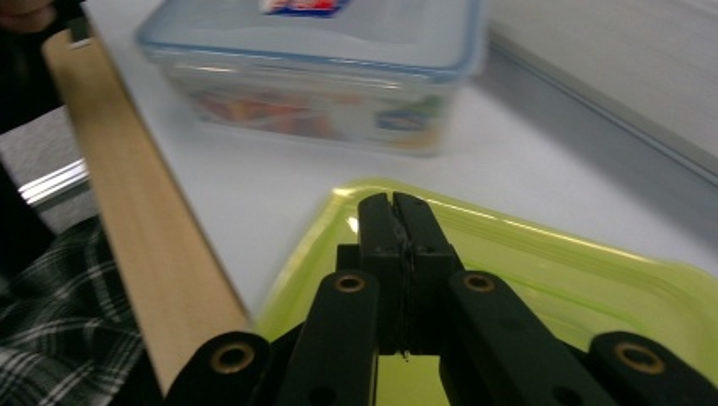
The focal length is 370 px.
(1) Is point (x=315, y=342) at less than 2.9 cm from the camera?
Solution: Nope
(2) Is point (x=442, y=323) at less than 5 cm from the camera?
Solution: Nope
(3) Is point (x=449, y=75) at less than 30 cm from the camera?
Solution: Yep
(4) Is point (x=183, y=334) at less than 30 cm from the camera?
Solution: Yep
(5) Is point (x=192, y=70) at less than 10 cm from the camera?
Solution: Nope
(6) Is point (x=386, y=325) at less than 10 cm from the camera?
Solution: Yep
